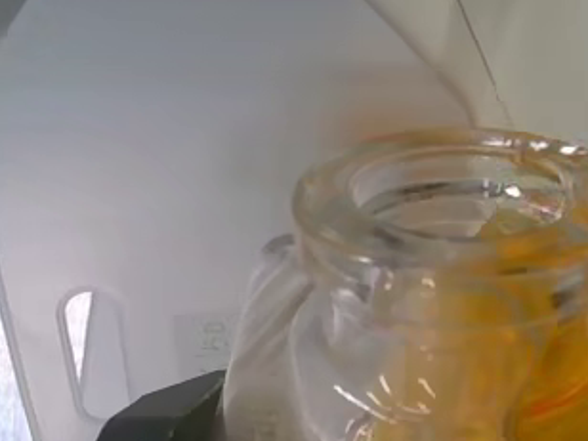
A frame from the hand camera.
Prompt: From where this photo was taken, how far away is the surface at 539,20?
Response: 32.0 centimeters

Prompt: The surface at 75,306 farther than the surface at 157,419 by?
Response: 28.0 centimeters

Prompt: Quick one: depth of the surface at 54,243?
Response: 33.9 centimeters

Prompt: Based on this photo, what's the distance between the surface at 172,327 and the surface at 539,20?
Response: 21.5 centimeters

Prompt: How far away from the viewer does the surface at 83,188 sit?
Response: 33.4 centimeters

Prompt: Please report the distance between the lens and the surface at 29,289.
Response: 34.7 centimeters

